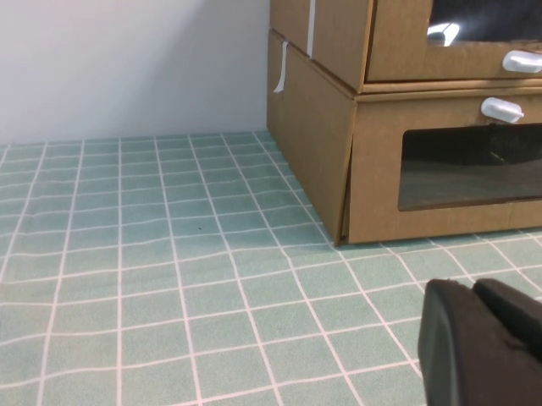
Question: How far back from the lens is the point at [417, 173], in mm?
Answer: 485

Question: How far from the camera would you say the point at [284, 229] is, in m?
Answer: 0.533

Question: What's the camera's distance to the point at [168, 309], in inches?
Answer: 16.3

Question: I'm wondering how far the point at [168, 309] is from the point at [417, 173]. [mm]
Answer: 257

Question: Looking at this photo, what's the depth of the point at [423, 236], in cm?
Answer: 50.6

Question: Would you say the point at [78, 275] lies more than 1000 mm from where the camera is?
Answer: Nope

